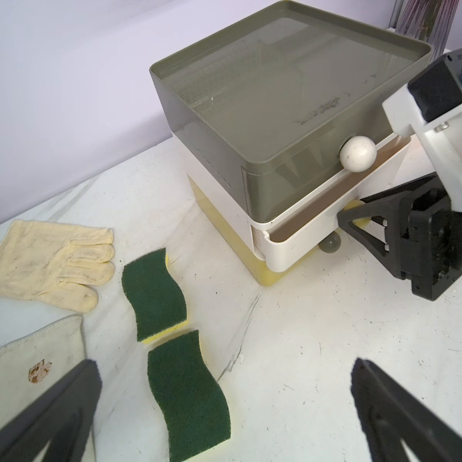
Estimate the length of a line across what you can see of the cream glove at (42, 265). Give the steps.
Physical size ≈ 13.8 cm
Edge pixels: (36, 299), (51, 222)
Size in the image = √((51 - 36)² + (299 - 222)²) = 78 px
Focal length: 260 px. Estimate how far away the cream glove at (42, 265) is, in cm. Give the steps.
Depth = focal length × physical size / size in the image = 260 × 13.8 / 78 = 46.0 cm
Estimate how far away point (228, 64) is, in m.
0.279
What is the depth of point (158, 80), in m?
0.264
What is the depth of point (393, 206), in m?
0.196
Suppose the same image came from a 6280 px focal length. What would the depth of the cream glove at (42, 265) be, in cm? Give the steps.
Depth = focal length × physical size / size in the image = 6280 × 13.8 / 78 = 1111.1 cm
